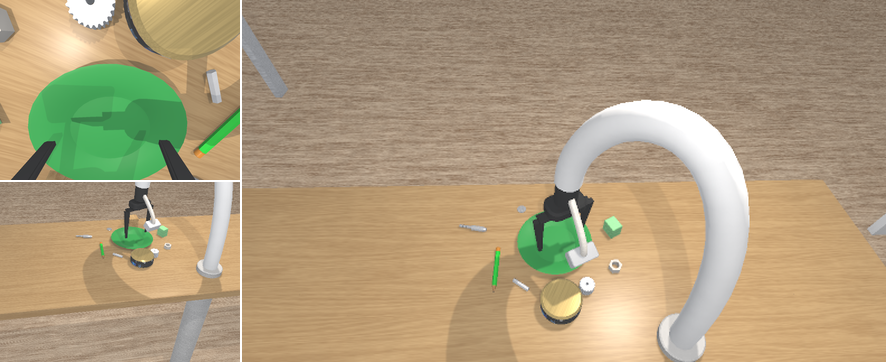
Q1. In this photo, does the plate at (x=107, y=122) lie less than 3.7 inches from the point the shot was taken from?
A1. No

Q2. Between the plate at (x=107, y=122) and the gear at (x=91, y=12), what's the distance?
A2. Estimated: 4.2 inches.

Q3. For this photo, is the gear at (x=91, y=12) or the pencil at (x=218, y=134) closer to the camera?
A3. The gear is in front.

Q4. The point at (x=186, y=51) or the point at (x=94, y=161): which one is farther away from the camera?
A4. The point at (x=94, y=161), I'd say.

